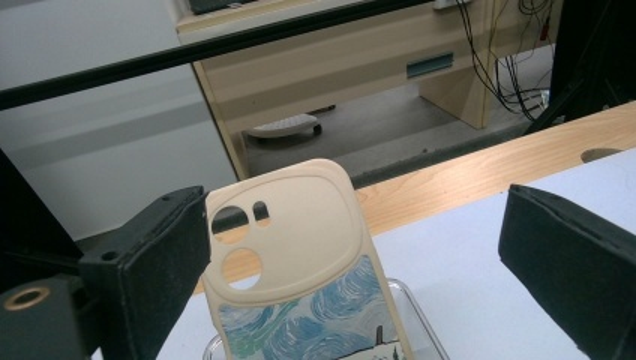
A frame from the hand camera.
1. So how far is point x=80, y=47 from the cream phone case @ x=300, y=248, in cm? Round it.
121
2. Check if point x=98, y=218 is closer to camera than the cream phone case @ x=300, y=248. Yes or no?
no
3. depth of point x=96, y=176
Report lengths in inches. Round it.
48
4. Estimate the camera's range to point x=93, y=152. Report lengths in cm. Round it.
118
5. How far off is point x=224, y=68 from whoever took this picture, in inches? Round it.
46
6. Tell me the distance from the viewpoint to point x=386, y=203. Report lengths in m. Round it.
0.36
